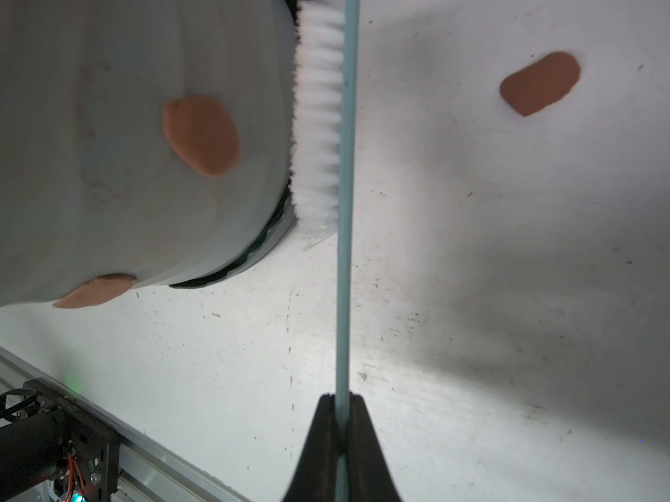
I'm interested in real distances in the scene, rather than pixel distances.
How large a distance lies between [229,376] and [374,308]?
122 mm

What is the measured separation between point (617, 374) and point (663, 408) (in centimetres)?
1.7

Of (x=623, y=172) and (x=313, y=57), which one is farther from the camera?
(x=623, y=172)

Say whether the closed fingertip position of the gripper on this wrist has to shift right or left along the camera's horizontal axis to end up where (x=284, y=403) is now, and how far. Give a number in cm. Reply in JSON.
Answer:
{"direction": "left", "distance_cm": 3.2}

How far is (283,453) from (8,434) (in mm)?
287

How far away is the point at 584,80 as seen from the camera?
12.0 cm

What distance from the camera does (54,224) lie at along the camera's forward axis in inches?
3.01

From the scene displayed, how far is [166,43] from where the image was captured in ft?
0.273

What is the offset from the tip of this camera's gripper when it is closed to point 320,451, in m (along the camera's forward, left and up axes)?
(-0.027, 0.003, 0.005)

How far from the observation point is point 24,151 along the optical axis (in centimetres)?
6.5

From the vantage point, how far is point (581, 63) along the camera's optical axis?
0.120 meters

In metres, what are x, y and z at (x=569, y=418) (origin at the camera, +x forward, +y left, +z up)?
(0.122, -0.100, -0.067)

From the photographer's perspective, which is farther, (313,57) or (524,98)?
(524,98)

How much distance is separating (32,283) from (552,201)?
195mm

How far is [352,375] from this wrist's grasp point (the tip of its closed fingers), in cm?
7.0

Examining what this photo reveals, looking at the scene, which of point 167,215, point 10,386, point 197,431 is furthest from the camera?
point 10,386

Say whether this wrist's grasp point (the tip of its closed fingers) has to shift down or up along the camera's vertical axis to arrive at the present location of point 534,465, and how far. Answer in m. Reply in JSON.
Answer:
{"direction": "down", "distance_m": 0.039}

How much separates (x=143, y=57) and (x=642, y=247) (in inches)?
7.32

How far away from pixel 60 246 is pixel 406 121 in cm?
15.1

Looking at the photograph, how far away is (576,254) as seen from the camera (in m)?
0.121

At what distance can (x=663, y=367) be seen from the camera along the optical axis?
10.9 cm

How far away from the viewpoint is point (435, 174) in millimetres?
144

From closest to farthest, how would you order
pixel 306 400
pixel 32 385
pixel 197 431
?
pixel 306 400, pixel 197 431, pixel 32 385

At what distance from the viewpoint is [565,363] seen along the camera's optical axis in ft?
0.401

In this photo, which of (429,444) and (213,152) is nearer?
(213,152)

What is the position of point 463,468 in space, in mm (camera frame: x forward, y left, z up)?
(139, -63, -99)

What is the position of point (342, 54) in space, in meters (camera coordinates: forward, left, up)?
(0.080, -0.002, 0.052)
